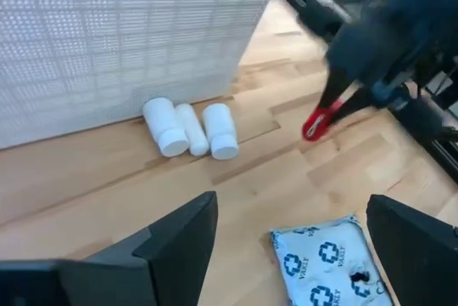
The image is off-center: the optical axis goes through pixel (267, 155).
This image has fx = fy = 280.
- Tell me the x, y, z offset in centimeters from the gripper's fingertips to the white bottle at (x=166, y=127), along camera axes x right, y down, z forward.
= (-13.8, -5.5, 23.7)
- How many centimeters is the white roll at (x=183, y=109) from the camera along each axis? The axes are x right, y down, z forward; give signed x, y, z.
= (-11.7, -6.5, 38.2)
